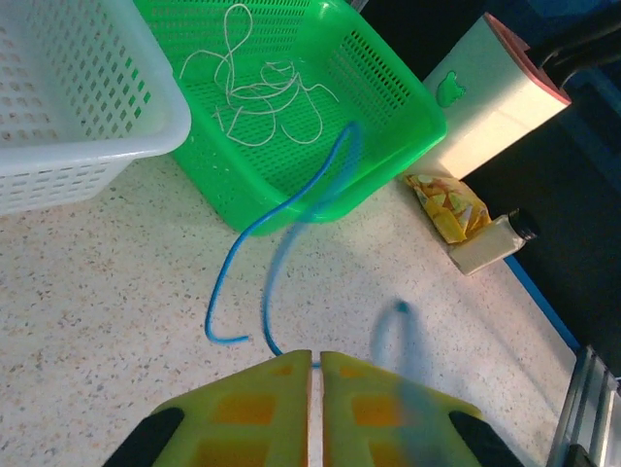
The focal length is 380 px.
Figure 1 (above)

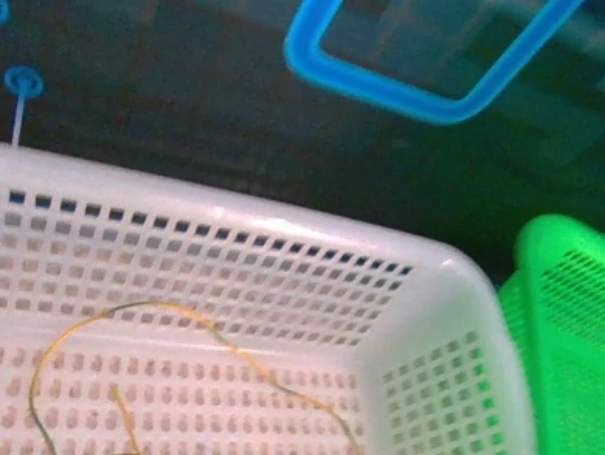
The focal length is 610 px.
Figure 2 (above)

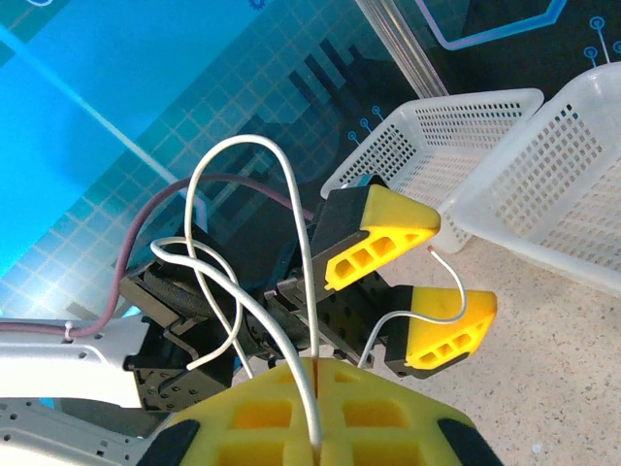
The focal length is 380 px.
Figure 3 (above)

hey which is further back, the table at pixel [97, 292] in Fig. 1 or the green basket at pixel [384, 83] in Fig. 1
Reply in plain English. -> The green basket lies farther out.
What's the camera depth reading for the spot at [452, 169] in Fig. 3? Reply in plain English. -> 686 mm.
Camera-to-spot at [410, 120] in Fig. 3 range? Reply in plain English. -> The camera is 764 mm from the spot at [410, 120] in Fig. 3.
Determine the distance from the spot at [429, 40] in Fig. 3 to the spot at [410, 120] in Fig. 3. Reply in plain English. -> About 146 mm.
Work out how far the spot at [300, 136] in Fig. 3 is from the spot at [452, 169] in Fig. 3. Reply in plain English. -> I get 290 mm.
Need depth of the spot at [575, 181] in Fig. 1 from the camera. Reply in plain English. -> Approximately 564 mm.
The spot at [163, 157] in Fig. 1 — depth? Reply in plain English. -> It's 344 mm away.
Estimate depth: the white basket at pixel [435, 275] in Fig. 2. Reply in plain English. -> About 358 mm.
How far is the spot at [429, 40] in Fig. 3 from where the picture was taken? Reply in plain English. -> It's roughly 715 mm from the lens.
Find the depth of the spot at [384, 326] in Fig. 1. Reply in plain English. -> It's roughly 386 mm from the lens.
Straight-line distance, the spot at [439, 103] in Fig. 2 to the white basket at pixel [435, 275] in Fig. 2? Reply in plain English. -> Around 103 mm, point to point.
